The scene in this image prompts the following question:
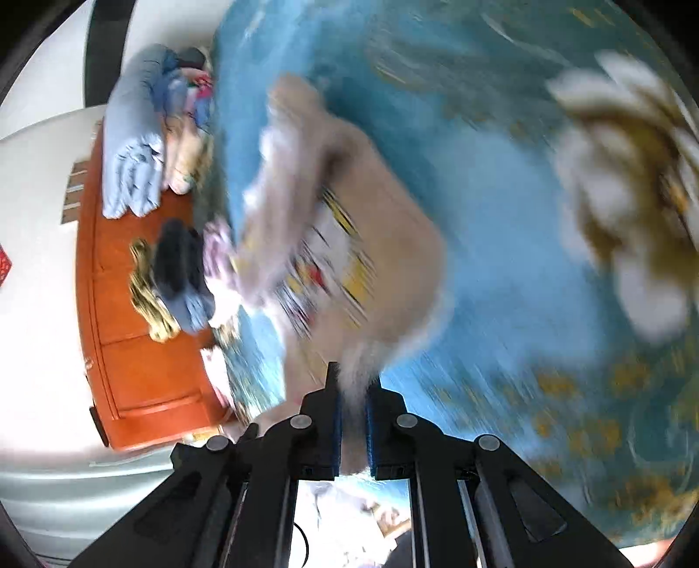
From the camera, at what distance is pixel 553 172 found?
0.10m

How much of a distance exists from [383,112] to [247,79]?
0.50 meters

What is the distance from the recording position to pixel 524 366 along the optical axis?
0.14 m

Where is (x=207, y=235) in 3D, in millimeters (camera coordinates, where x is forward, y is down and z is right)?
(592, -158, -352)

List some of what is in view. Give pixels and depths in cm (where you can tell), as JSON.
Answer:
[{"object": "orange wooden cabinet", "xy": [130, 358], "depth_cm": 78.7}, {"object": "sweater", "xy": [371, 244]}]

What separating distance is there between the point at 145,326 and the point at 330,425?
1.11 m

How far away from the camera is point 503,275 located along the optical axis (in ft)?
0.47

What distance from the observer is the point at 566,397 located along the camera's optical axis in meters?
0.11

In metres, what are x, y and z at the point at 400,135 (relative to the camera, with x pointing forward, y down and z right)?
(0.179, -0.126, 0.040)

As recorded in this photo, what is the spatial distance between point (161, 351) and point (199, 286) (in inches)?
21.57

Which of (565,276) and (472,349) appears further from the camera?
(472,349)

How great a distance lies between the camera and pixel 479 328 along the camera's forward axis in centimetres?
16.0

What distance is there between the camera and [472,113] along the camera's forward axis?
130 millimetres

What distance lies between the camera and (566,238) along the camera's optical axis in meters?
0.11

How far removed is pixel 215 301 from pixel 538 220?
642mm

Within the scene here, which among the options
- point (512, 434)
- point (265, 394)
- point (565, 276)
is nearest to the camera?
point (565, 276)

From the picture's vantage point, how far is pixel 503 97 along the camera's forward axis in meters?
0.11

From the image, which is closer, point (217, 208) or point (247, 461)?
point (247, 461)
